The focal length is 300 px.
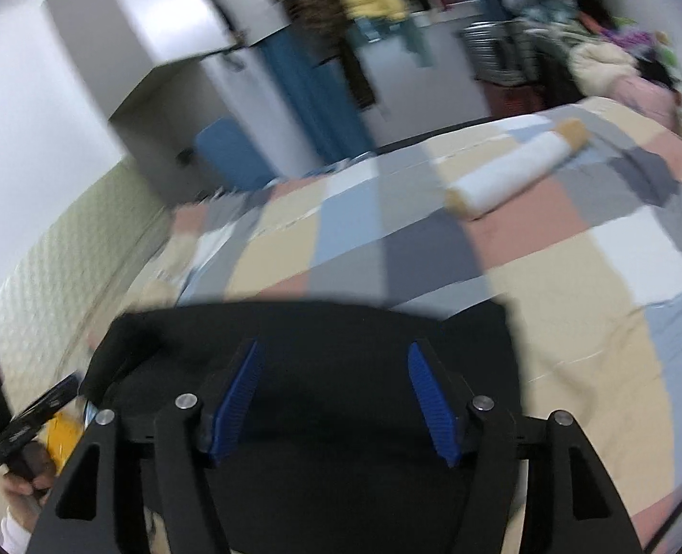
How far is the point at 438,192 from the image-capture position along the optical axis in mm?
605

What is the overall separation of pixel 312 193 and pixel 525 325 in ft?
2.441

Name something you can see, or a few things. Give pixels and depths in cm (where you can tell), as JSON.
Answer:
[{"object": "white rolled bolster", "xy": [519, 168], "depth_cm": 45.9}, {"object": "padded headboard", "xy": [50, 277]}]

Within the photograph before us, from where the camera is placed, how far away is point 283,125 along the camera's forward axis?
178.9cm

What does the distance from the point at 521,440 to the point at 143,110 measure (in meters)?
1.862

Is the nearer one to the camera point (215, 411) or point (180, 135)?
point (215, 411)

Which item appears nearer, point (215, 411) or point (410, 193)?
point (215, 411)

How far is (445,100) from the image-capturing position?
1871mm

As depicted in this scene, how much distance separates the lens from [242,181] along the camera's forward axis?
3.984 ft

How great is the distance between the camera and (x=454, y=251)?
1.527 ft

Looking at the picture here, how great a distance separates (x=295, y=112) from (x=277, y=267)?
5.755 ft

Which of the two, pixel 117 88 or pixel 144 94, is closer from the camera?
pixel 117 88

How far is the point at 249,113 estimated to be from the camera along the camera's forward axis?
4.696 ft

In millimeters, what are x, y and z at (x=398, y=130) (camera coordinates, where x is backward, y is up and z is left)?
(-2112, 1154, -459)

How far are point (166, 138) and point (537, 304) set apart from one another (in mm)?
1827

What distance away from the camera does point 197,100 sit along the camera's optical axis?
4.075ft

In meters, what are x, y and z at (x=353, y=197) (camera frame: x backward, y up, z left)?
(-0.765, 0.209, -0.034)

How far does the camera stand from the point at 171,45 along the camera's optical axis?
86.0cm
